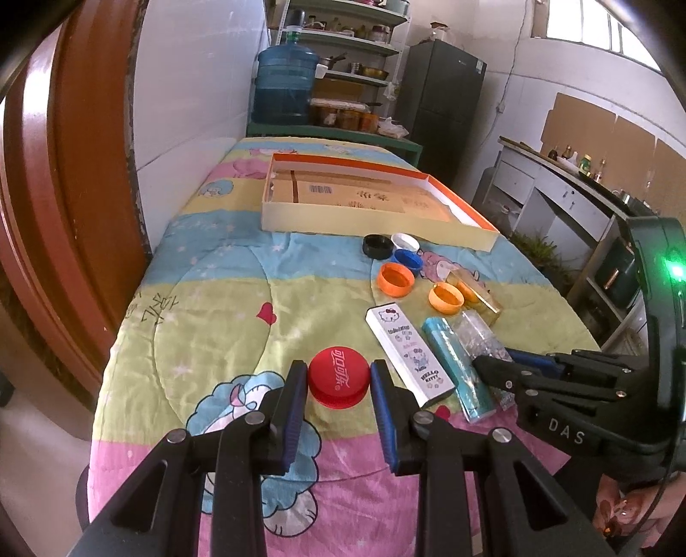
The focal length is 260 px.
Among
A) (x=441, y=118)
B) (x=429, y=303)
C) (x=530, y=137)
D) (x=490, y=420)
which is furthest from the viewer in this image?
(x=441, y=118)

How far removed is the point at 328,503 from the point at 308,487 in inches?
0.48

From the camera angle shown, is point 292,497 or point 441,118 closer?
point 292,497

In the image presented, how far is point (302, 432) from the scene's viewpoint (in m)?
0.121

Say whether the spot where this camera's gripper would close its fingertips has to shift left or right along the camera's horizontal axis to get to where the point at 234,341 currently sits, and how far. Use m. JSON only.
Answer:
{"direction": "left", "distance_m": 0.064}

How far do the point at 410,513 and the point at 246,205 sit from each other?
1.072ft

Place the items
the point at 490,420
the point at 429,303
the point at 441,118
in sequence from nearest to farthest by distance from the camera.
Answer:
the point at 490,420 → the point at 429,303 → the point at 441,118

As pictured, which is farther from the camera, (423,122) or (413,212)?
(423,122)

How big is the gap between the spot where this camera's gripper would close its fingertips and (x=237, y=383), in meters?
0.057

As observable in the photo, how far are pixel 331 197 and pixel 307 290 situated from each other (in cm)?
18.2

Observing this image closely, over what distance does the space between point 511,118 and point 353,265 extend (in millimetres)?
2419

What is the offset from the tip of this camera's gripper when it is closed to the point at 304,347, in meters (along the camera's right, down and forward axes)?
(-0.021, -0.005, 0.028)

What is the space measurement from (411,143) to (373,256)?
1113 millimetres

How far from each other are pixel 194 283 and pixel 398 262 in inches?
6.88

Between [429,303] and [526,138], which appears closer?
[429,303]

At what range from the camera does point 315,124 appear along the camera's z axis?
100.4cm

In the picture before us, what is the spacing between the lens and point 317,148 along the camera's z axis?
61.5cm

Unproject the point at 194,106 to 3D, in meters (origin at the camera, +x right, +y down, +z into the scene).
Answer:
(-0.206, -0.274, 0.255)

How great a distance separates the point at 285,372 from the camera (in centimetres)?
14.1

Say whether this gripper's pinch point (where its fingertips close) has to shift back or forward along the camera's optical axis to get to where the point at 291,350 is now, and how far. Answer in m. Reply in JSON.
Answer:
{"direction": "forward", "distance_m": 0.024}

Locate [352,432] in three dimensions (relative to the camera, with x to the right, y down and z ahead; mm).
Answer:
(7, 70, 126)

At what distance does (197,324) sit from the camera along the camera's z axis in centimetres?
15.4

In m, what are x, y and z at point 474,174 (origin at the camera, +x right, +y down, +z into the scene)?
(1.262, -1.168, 2.032)

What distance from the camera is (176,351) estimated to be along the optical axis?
136 mm

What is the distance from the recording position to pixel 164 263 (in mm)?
194

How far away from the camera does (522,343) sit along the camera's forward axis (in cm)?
19.5

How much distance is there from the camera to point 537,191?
105.1cm
